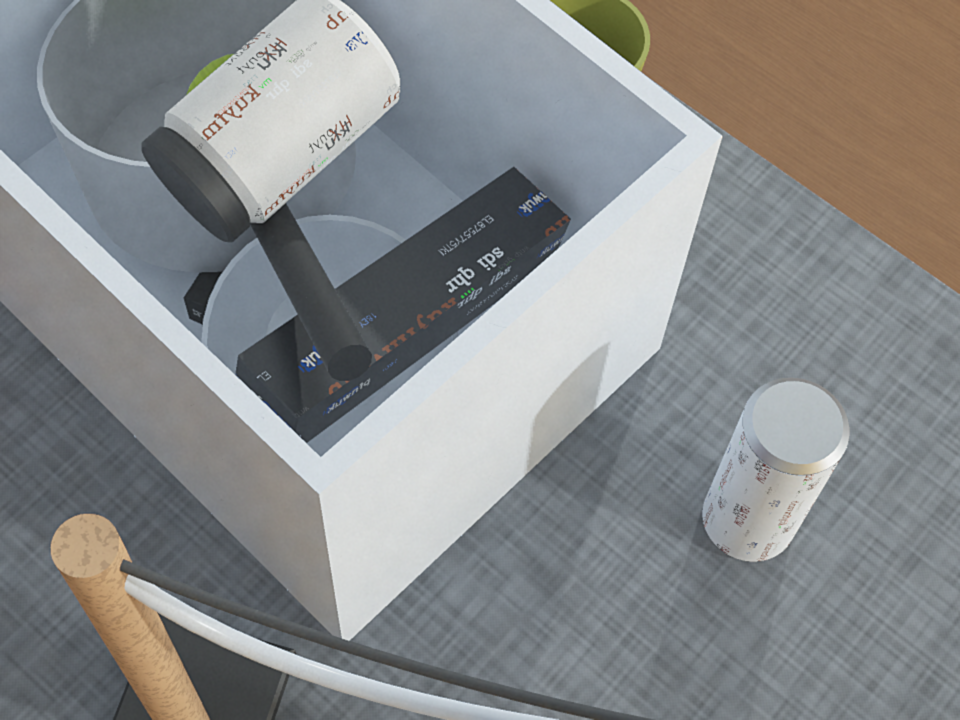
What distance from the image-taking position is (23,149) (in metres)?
0.97

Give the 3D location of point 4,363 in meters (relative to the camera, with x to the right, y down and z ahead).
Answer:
(-0.280, 0.002, 0.920)

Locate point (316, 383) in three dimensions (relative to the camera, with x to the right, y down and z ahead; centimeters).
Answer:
(-8.0, 1.2, 76.8)

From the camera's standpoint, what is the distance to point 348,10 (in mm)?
767

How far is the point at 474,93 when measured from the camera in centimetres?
87.3

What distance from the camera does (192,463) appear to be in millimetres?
823

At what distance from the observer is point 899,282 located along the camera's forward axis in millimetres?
965

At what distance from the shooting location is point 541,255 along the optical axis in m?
0.86

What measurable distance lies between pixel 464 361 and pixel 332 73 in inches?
6.71

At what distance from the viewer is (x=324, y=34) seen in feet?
2.49

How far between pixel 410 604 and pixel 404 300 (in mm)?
175

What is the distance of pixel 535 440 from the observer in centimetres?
86.3

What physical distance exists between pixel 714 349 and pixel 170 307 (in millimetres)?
328

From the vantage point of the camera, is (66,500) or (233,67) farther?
(66,500)

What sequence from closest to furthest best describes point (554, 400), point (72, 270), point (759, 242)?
point (72, 270)
point (554, 400)
point (759, 242)

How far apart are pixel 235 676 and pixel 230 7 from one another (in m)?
0.40

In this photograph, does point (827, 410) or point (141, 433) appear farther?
point (141, 433)

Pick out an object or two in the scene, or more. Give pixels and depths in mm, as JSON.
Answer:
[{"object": "jar", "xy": [273, 116], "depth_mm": 749}]
